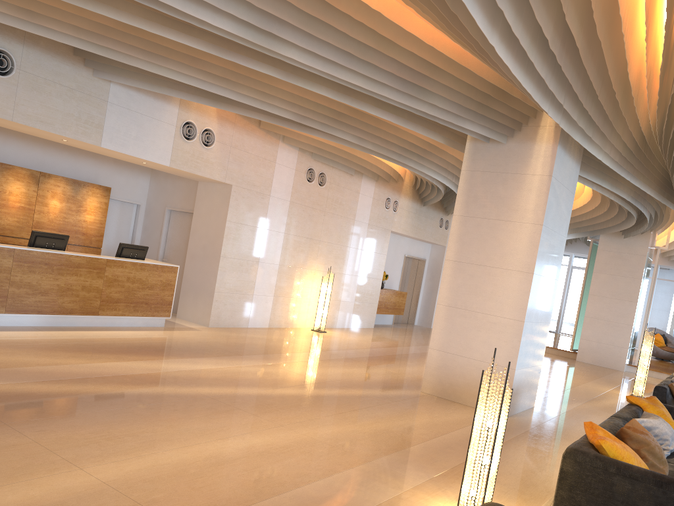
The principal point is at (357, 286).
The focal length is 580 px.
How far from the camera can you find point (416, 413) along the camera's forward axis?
6867 mm

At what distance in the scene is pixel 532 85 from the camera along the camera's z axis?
5614 mm

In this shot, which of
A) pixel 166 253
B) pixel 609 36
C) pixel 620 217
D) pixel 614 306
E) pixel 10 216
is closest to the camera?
pixel 609 36

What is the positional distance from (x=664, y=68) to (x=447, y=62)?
2393 mm

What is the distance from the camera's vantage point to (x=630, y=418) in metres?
5.81

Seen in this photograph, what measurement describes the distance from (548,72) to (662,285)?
760 inches

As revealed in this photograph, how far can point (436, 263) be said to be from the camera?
1837 centimetres

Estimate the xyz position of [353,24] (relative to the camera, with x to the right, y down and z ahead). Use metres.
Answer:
(-0.03, -2.51, 5.61)

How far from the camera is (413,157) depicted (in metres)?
10.3

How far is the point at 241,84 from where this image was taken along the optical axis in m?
7.81

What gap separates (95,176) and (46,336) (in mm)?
4579

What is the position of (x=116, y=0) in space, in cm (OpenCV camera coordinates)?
(-227, -270, 550)

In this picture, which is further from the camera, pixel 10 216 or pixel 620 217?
pixel 620 217

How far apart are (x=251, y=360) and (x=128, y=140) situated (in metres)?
3.73

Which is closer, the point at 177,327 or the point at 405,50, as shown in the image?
the point at 405,50

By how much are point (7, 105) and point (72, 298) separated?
2648 millimetres

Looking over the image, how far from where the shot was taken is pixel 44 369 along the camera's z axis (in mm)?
5938

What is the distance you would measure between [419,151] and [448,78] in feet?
11.9

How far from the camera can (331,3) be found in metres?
5.17

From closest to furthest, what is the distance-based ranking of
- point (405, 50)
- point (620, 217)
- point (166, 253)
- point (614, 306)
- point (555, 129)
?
point (405, 50), point (555, 129), point (166, 253), point (620, 217), point (614, 306)

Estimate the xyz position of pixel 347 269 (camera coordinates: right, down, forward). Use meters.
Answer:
(-0.24, -0.40, 13.91)

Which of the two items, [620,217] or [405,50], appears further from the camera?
[620,217]

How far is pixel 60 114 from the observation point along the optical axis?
7731 mm
